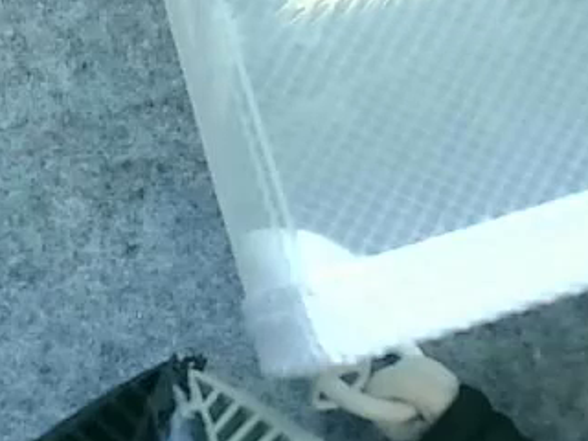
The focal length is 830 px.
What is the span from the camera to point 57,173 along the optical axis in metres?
0.14

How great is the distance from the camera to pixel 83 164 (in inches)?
5.54

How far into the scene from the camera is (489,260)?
99 millimetres

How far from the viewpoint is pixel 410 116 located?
139 millimetres

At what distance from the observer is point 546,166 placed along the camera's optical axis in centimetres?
13.8

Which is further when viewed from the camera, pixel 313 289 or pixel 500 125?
pixel 500 125

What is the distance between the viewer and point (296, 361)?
98 millimetres

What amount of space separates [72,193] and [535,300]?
7.8cm

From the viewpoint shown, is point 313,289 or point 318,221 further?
point 318,221

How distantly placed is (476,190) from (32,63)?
0.257 feet

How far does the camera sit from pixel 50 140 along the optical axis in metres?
0.14

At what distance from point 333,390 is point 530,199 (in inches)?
1.75

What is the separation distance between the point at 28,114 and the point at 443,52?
0.07 m

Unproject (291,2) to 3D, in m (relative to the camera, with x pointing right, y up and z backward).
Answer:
(-0.001, 0.036, -0.141)

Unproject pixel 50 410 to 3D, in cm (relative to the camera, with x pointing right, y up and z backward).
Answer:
(-4.1, -3.2, -13.5)

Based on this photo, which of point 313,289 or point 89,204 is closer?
point 313,289

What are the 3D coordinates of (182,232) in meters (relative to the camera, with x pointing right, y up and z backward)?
(-0.019, -0.002, -0.139)

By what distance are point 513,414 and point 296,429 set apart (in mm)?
41

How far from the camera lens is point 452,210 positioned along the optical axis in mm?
137

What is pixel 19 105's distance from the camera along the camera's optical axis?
0.466 feet
